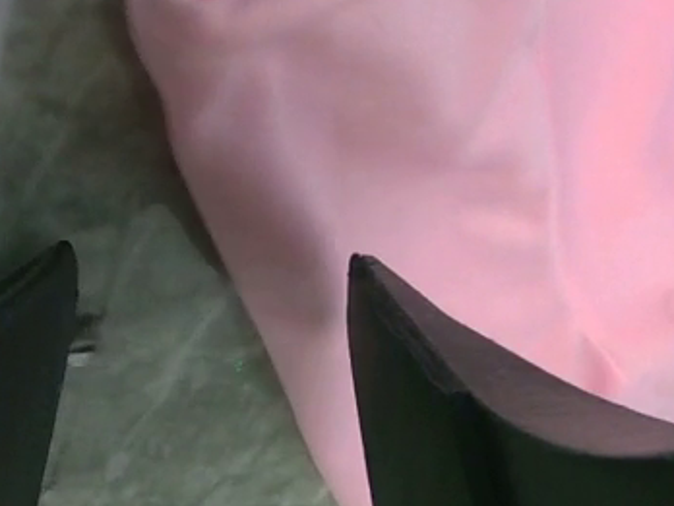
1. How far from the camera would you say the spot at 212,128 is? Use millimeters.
141
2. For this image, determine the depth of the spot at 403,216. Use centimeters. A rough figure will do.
19
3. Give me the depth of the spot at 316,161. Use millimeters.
161
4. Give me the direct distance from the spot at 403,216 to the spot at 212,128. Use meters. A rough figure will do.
0.06
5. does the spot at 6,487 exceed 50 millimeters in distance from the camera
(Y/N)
Y.
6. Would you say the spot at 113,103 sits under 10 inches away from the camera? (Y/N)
Y.
